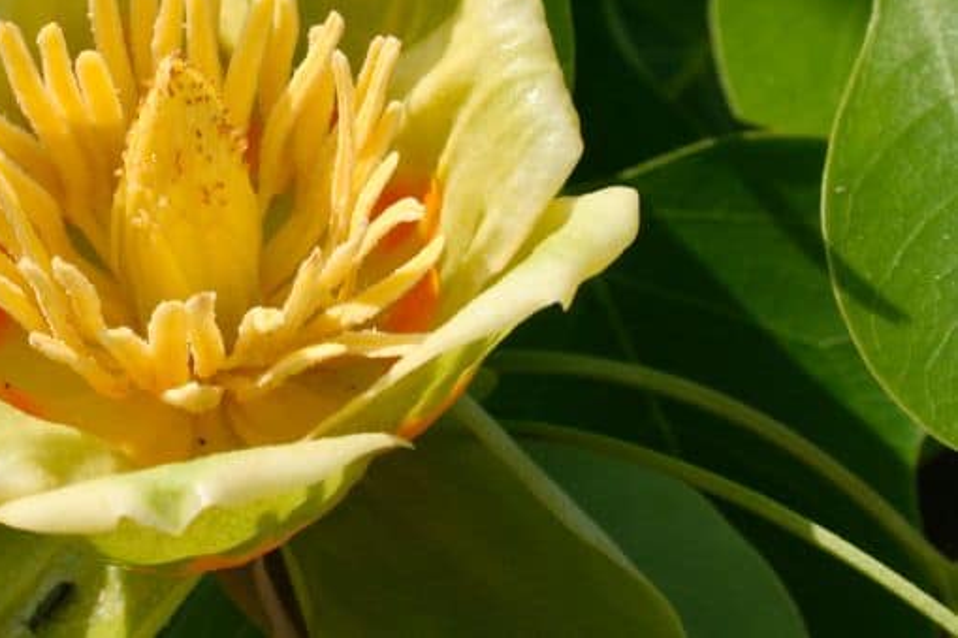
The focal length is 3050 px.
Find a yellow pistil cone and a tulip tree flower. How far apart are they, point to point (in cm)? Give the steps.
Yellow pistil cone: pixel (187, 200), depth ≈ 22.7 cm
Tulip tree flower: pixel (153, 181), depth ≈ 22.7 cm
Difference in the image plane ≈ 0.3 cm
Depth difference = 22.7 − 22.7 = 0.0 cm
Straight-line distance = √(difference in the image plane² + depth difference²) = √(0.3² + 0.0²) = 0.3 cm
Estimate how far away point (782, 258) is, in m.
0.26
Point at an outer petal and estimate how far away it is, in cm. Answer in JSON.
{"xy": [206, 501], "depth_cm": 19.0}
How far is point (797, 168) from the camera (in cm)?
26.4
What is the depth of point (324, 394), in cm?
22.3
